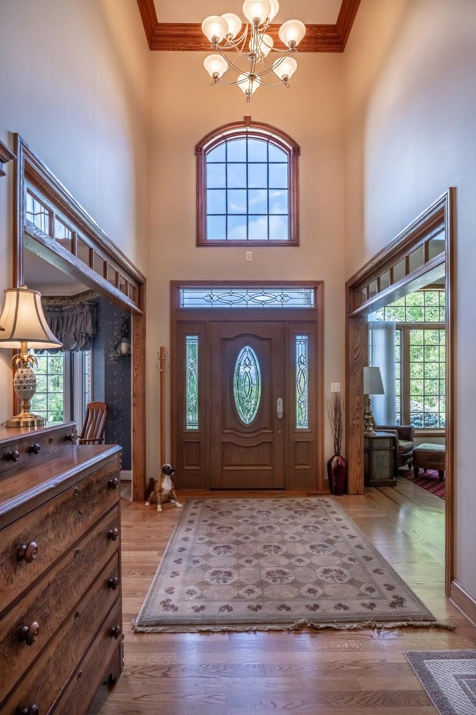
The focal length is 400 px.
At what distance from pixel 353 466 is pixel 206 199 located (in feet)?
12.3

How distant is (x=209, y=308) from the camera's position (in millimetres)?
4933

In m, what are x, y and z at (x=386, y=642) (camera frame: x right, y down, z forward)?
(0.79, 1.52, 2.13)

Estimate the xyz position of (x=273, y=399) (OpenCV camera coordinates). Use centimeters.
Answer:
(44, 52, 493)

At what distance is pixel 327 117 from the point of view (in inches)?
196

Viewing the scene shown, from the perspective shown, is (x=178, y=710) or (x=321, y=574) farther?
(x=321, y=574)

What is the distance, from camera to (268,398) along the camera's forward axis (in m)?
4.93

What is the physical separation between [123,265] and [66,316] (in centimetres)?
246

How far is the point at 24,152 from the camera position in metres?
1.90

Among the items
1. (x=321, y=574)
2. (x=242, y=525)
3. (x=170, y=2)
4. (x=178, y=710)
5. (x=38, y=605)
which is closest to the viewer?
(x=38, y=605)

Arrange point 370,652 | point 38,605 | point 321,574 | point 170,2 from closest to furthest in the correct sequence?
1. point 38,605
2. point 370,652
3. point 321,574
4. point 170,2

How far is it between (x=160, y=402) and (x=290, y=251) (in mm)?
2440

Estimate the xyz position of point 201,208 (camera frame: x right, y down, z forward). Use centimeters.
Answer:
(-45, -185, 496)

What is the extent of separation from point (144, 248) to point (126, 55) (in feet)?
6.04

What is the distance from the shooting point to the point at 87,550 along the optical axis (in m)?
1.49

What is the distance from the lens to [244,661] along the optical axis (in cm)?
199

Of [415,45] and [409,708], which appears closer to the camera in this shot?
[409,708]

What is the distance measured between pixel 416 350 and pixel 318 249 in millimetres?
3221

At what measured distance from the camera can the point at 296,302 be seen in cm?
499

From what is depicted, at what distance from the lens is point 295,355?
495cm

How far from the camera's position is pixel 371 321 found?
6.62 meters

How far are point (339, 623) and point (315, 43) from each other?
5.99m

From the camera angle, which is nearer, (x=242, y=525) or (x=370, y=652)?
(x=370, y=652)
